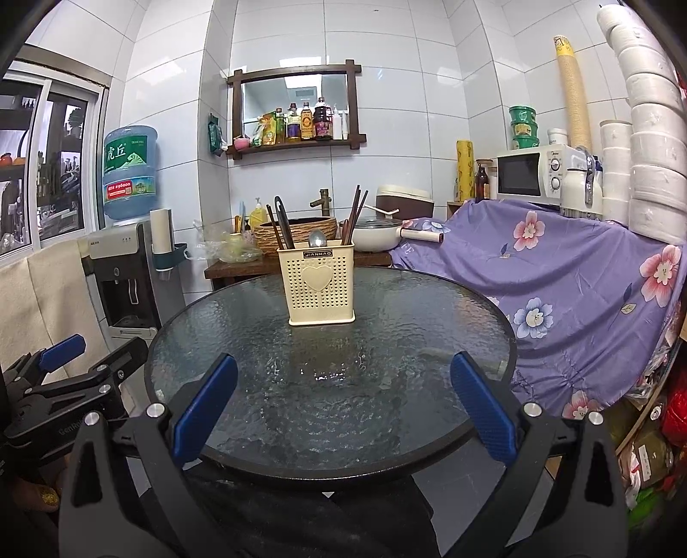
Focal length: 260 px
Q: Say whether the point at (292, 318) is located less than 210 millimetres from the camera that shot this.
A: No.
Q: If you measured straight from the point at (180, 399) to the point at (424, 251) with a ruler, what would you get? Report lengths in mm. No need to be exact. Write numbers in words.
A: One thousand sixty-three millimetres.
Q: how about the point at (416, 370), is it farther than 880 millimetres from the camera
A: No.
